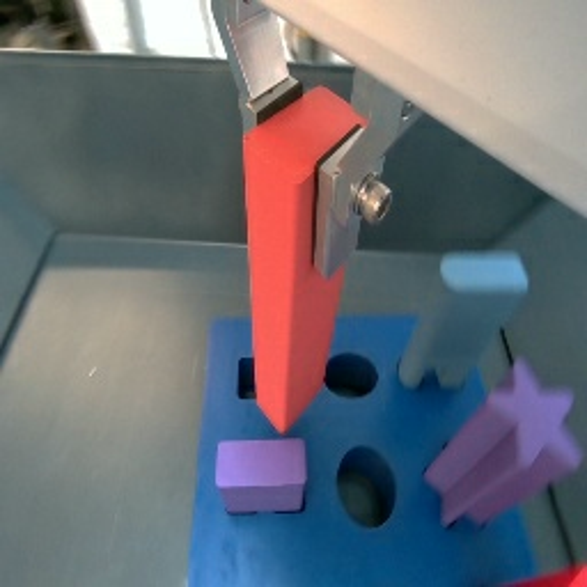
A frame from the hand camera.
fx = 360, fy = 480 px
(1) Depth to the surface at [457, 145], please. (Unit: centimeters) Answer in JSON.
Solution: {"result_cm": 35.7}
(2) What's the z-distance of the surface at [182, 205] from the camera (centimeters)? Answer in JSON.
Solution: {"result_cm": 40.3}
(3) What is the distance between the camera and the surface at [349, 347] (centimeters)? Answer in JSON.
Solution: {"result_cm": 30.9}
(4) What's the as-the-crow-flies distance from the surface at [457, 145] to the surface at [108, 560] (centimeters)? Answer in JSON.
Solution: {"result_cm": 41.7}
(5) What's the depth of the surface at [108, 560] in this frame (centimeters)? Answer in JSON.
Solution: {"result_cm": 27.5}
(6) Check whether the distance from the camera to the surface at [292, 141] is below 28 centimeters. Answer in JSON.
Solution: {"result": true}
